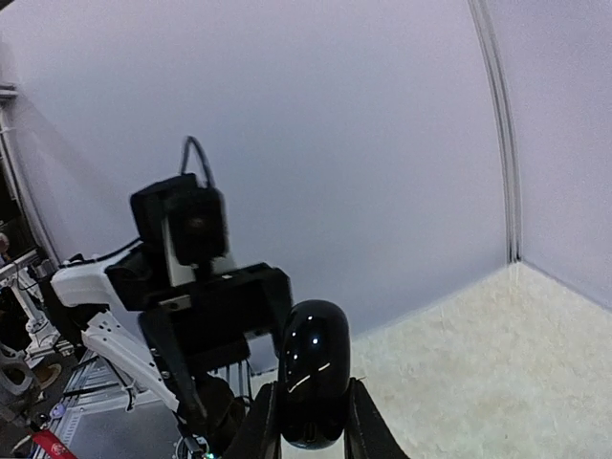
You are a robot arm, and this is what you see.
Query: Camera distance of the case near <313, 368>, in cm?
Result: 8.2
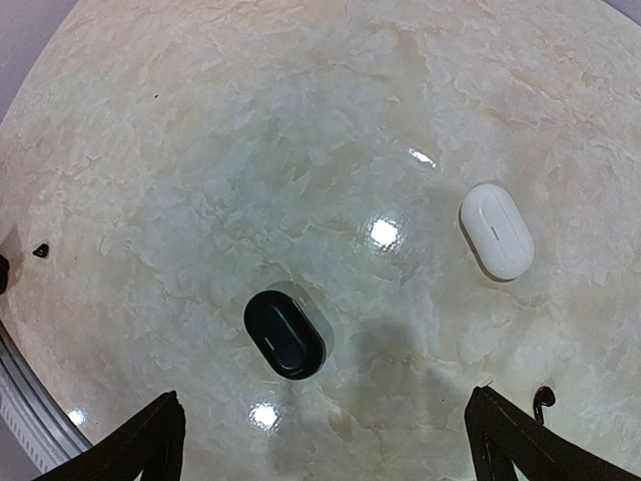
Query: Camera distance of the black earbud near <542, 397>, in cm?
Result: 19.8
